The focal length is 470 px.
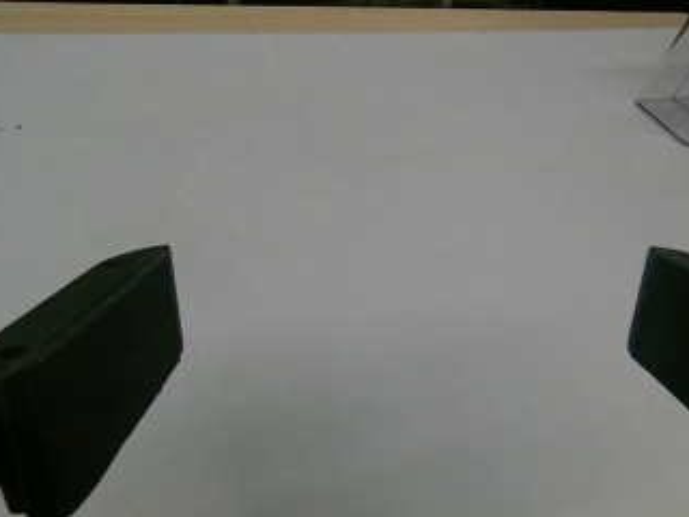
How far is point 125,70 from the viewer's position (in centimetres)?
29.7

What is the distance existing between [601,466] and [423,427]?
67mm

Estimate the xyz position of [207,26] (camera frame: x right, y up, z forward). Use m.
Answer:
(-0.109, 0.186, 0.381)

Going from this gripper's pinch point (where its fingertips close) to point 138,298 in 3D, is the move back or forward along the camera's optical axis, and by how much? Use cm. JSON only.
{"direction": "back", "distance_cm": 3.2}

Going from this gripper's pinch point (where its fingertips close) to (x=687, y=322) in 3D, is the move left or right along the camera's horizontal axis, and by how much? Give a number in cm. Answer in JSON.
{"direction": "right", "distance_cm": 4.4}

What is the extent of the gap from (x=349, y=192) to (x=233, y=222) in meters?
0.062

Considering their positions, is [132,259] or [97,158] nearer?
[132,259]

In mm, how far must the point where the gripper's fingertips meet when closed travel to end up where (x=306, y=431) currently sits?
84

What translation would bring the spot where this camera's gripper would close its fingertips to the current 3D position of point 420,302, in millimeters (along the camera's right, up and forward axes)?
(17, -17, 93)

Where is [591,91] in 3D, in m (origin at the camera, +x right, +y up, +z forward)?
(0.195, 0.132, 0.356)

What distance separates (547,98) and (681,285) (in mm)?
303

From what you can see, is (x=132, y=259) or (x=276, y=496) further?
(x=276, y=496)

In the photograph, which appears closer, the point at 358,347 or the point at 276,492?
the point at 276,492

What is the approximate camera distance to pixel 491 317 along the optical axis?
20.3 cm

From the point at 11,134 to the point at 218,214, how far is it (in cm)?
11.8

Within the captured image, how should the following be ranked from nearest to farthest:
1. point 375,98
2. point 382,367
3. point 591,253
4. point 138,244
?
point 382,367 → point 138,244 → point 591,253 → point 375,98

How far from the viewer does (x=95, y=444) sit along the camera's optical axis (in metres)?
0.069

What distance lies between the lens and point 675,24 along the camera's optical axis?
524 millimetres

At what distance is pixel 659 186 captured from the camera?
282 mm

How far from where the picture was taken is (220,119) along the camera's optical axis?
27.5cm

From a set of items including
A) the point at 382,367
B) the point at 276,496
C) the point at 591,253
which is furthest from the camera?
the point at 591,253

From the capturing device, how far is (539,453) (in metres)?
0.165

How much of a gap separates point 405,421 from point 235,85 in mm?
232

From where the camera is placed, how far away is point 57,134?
25.0cm

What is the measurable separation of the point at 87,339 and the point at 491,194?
230 millimetres

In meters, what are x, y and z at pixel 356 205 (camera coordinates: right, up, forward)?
(0.006, 0.027, 0.240)

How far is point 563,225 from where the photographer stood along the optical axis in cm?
24.7
